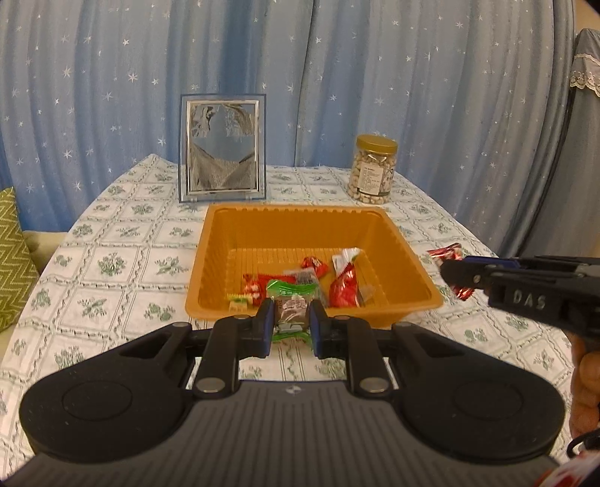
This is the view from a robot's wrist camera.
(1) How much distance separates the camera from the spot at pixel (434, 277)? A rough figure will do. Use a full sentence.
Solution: The distance from the camera to the spot at pixel (434, 277) is 41 cm.
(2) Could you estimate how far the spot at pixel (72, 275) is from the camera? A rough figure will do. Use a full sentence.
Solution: The spot at pixel (72, 275) is at a depth of 33 cm.
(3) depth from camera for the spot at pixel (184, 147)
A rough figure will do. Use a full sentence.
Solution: The spot at pixel (184, 147) lies at roughly 50 cm from the camera.
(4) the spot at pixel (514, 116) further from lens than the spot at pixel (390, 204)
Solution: Yep
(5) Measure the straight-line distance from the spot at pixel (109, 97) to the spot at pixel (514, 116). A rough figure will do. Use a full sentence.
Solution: A straight line from the spot at pixel (109, 97) to the spot at pixel (514, 116) would be 157 cm long.
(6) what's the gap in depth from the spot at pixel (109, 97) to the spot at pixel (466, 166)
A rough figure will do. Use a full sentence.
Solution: Subtracting the depth of the spot at pixel (109, 97) from that of the spot at pixel (466, 166) gives 25 cm.
